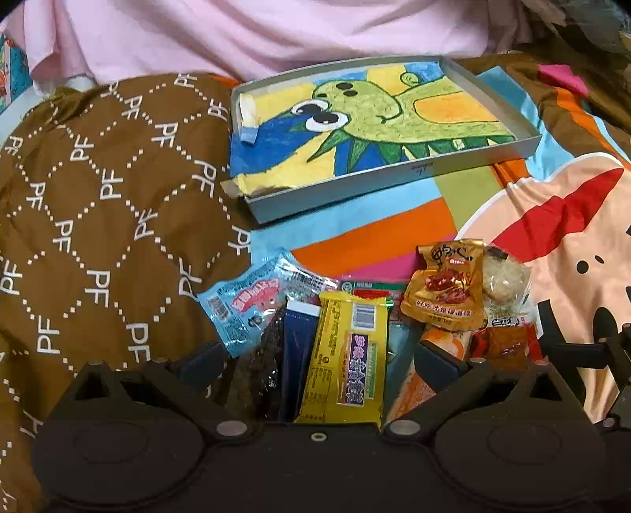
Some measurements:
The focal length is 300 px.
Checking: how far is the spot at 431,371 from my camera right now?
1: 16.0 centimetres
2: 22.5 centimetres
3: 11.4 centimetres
3
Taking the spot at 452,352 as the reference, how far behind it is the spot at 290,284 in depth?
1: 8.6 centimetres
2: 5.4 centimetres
2
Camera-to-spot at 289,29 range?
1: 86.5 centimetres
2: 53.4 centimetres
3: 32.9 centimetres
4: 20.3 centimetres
3
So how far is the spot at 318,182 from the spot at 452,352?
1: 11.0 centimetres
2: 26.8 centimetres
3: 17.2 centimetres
3
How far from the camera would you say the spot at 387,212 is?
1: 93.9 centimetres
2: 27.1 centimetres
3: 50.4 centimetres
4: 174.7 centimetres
2
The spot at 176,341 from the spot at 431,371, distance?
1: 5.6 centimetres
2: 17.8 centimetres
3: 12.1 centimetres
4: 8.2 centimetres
2
